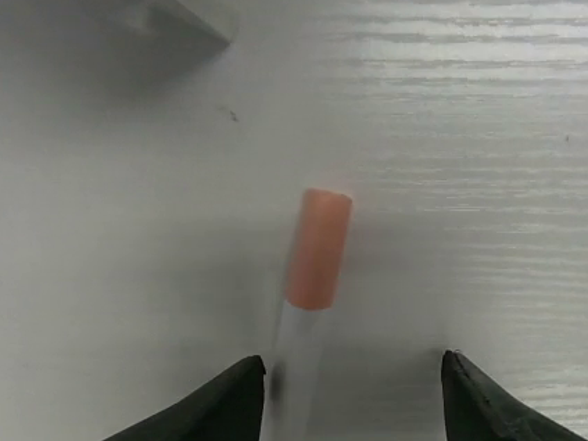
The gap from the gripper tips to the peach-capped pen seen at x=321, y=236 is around 3.6 centimeters.
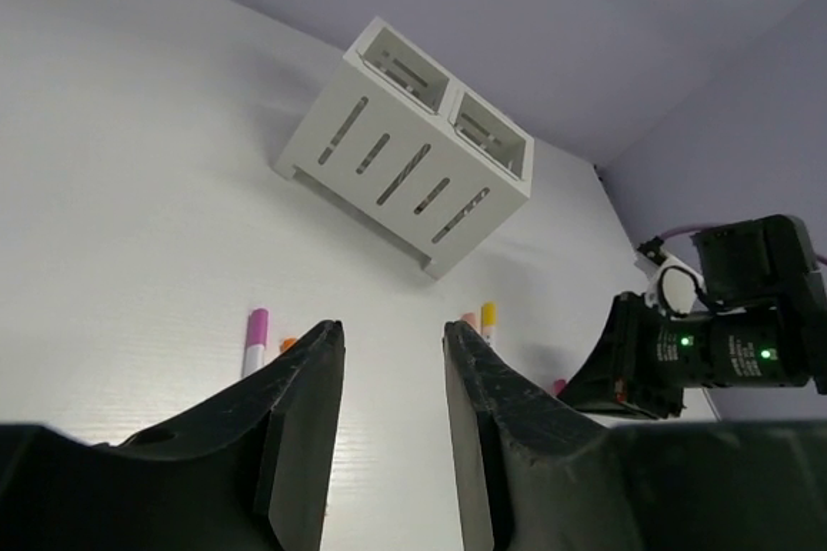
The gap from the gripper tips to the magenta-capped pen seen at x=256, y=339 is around 26.0 centimeters.
